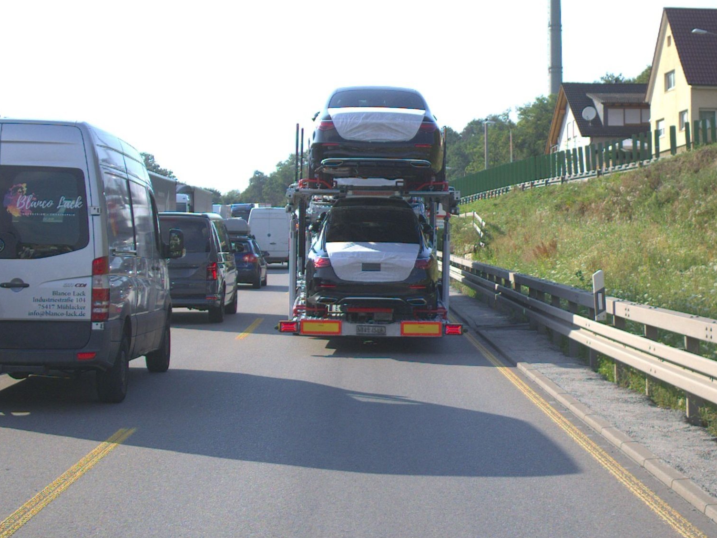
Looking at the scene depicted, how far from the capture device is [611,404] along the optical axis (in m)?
15.5

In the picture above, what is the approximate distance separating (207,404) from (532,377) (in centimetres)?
487

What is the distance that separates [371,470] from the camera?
1131 cm

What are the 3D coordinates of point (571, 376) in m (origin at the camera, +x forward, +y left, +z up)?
(18.79, -2.46, -1.23)

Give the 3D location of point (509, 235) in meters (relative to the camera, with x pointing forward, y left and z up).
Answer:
(68.85, -6.38, 1.39)

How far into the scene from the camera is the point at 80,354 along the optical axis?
1399cm

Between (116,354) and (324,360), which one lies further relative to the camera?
(324,360)

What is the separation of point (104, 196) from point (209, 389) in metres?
3.79

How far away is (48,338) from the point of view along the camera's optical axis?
14.0 metres

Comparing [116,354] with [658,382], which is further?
[658,382]

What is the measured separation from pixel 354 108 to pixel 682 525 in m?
13.5

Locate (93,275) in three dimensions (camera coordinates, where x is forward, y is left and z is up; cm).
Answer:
(1408, 228, -6)

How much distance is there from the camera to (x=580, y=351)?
22.9m

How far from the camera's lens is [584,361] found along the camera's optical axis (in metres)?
20.8

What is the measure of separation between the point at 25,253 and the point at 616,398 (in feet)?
19.3

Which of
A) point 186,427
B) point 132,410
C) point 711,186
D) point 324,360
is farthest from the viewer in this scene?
point 711,186

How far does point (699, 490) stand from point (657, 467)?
1.07 m

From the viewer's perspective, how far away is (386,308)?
924 inches

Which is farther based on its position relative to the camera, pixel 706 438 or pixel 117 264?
pixel 117 264

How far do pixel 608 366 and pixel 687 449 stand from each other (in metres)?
8.02

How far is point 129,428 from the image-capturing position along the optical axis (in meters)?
13.6

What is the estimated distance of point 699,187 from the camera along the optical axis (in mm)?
57369

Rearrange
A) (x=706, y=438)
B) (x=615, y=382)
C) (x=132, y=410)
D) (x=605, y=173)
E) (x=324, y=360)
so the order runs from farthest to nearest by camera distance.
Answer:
(x=605, y=173) → (x=324, y=360) → (x=615, y=382) → (x=132, y=410) → (x=706, y=438)
